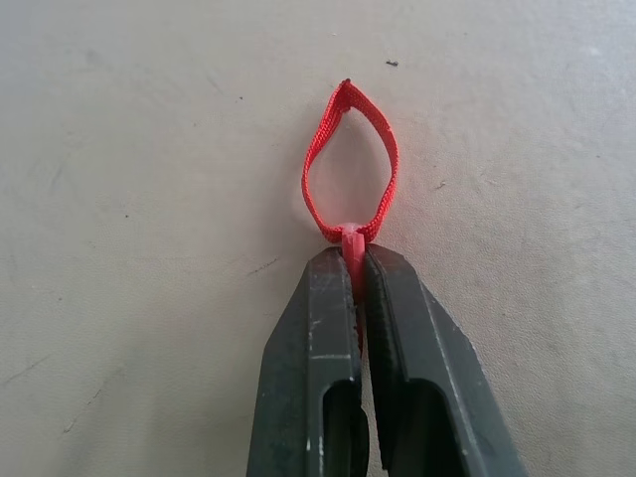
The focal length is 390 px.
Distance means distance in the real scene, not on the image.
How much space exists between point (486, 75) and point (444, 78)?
0.043 ft

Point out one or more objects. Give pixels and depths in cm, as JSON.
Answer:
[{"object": "red keychain", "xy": [393, 164], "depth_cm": 10.8}]

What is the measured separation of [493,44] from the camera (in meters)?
0.126

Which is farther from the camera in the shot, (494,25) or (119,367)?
(494,25)

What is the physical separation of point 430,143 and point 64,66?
130 mm

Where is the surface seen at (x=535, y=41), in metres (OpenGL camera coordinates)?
(0.071, 0.065, -0.126)

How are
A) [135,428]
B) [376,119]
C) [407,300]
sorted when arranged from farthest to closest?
[376,119]
[135,428]
[407,300]

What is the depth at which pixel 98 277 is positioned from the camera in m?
0.106

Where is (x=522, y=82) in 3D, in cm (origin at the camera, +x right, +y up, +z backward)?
(6.3, 4.9, -12.0)

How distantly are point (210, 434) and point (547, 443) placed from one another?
0.073 meters

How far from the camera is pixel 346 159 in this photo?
112 millimetres

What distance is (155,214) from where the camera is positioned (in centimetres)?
11.2

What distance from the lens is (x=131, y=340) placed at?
3.89 inches

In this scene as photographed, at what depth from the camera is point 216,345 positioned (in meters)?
0.097

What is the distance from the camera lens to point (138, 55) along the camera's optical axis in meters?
0.136

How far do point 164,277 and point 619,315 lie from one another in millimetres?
113

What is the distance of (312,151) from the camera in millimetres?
110

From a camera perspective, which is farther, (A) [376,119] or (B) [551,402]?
(A) [376,119]
